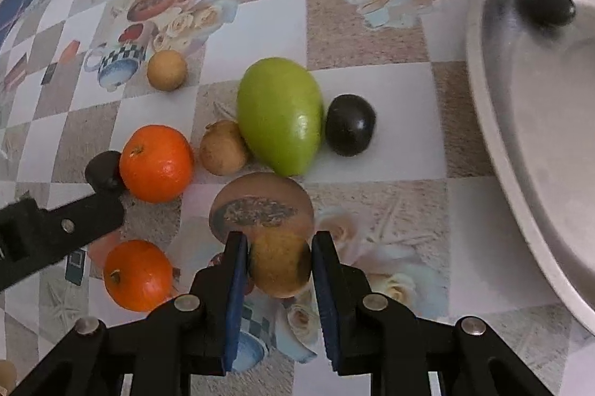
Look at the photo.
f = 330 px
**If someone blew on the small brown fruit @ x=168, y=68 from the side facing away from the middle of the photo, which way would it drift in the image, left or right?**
Right

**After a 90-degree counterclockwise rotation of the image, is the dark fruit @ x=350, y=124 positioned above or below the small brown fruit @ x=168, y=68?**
Above

